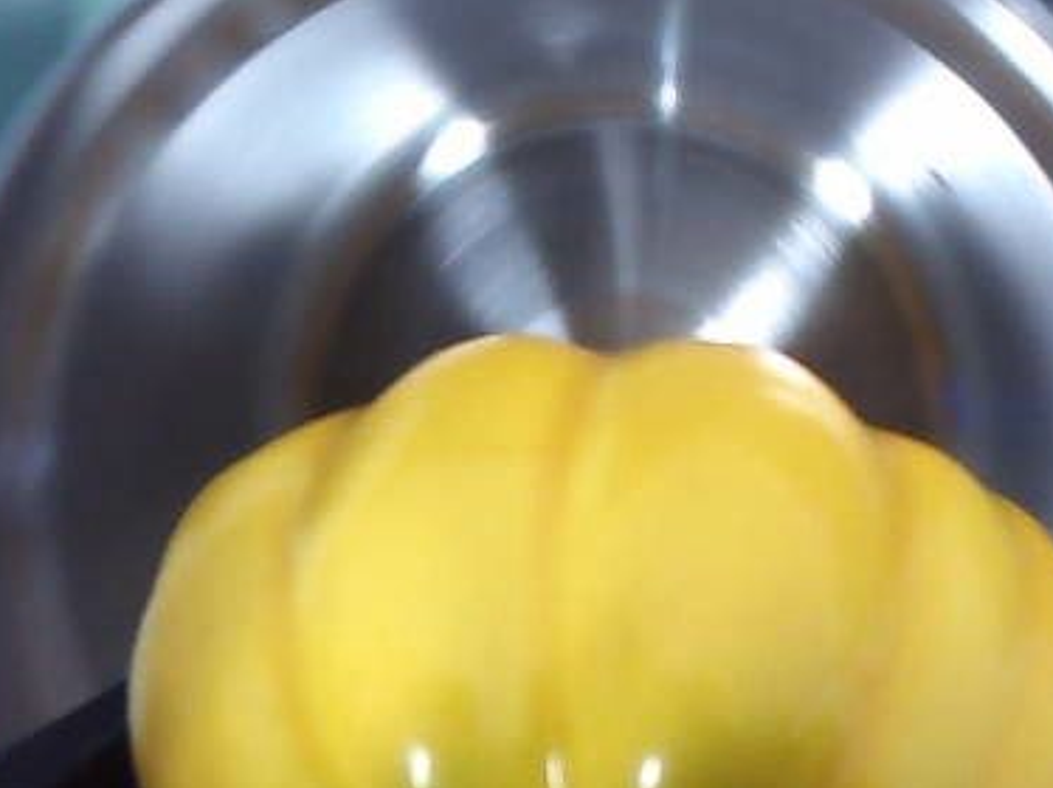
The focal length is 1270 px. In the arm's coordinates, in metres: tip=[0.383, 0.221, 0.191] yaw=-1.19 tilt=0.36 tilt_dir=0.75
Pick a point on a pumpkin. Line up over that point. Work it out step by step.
Pumpkin: pixel (623, 710)
Going straight down, the gripper lands at: (629, 700)
Error right in the image: about 0.005 m
Error up in the image: about 0.013 m
Image right, in the arm's axes = (cos(yaw), sin(yaw)) = (cos(-1.19), sin(-1.19)) = (0.372, -0.928)
Image up, in the arm's axes = (-sin(yaw), cos(yaw)) = (0.928, 0.372)
Move = error right * image right + error up * image up = 0.005 * (0.372, -0.928) + 0.013 * (0.928, 0.372) = (0.014, 0.000) m
Goal = tip + move = (0.383, 0.221) + (0.014, 0.000) = (0.397, 0.221) m
Distance to move = sqrt(0.014^2 + 0.000^2) = 0.014 m
Lined up before the move (within 0.02 m)? 0.014 < 0.02, so yes
